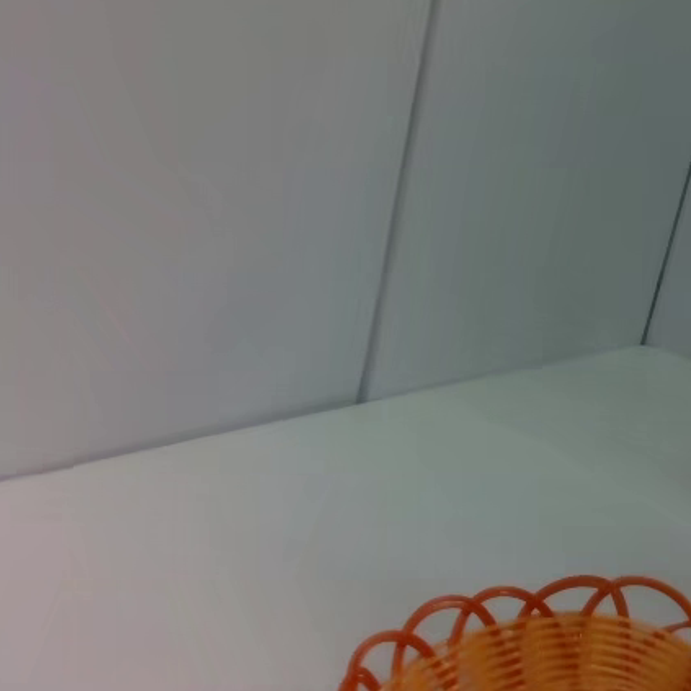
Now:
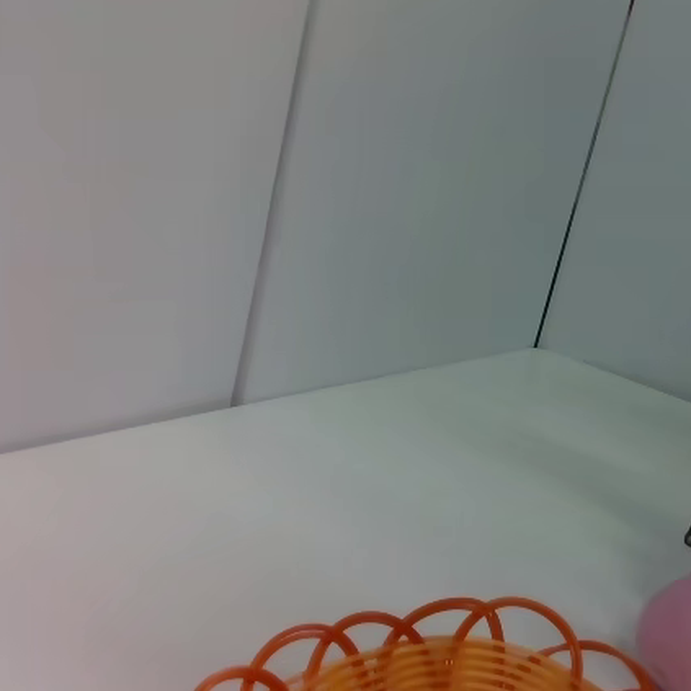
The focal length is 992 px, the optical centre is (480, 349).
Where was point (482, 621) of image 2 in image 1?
[608, 598]
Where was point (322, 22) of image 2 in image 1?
[441, 37]
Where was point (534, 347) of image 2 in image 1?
[643, 344]
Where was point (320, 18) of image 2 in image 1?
[440, 34]
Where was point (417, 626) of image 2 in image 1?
[547, 601]
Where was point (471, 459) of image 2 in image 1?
[586, 451]
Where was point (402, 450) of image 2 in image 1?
[520, 442]
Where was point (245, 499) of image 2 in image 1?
[379, 486]
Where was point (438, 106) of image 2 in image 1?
[549, 111]
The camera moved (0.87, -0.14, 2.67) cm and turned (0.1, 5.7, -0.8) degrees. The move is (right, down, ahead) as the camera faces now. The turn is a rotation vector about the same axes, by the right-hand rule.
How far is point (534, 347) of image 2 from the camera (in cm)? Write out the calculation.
In image 1: (643, 344)
Lens distortion: small
Without the rotation = (643, 344) rotated by (-0.1, -5.7, 0.8) degrees = (543, 347)
Disparity in x = 543 - 534 = 9 px, too small to triangulate
Depth by eye ≈ 93.8 cm
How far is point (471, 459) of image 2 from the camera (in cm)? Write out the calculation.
In image 1: (586, 451)
Lens distortion: small
Without the rotation = (586, 451) rotated by (-0.1, -5.7, 0.8) degrees = (485, 453)
Disparity in x = 485 - 471 = 14 px
Pixels from centre = 485 - 480 = 5 px
Depth = (focal length · move right - pixels from centre · move ahead) / disparity = (992 · 0.87 - 5 · 2.67) / 14 = (863.04 - 13.35) / 14 = 849.69 / 14 = 60.7 cm
